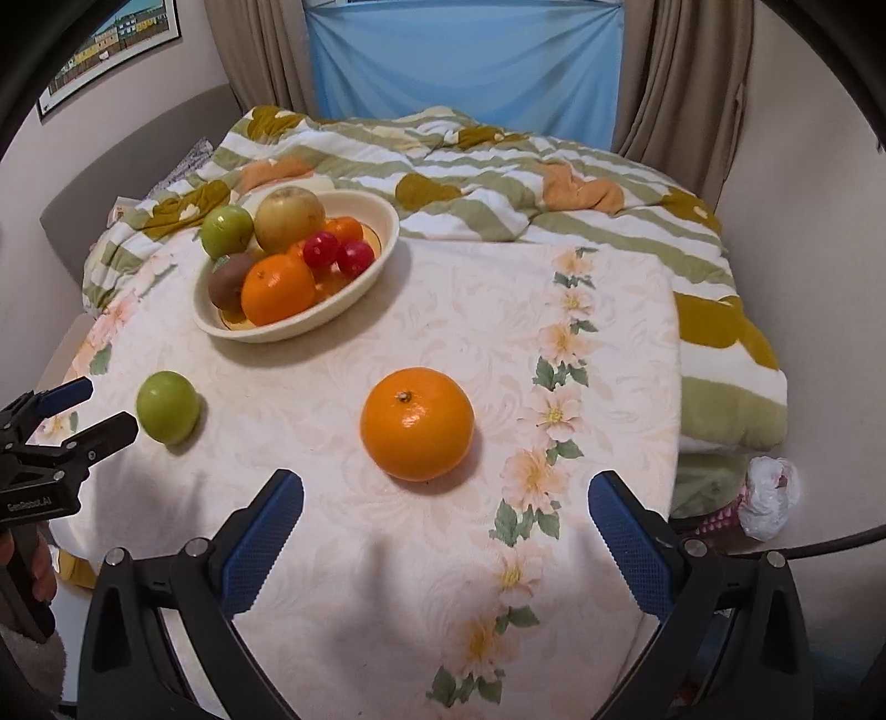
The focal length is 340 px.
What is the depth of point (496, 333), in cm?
23.7
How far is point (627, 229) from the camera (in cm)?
61.4
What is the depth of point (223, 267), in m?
0.228
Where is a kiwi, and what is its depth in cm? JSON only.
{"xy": [228, 273], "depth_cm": 22.7}
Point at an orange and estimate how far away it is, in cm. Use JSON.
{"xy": [416, 421], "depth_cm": 15.5}
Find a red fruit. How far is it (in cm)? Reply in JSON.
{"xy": [355, 256], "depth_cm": 25.0}
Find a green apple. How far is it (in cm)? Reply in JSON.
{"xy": [226, 231], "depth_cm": 23.9}
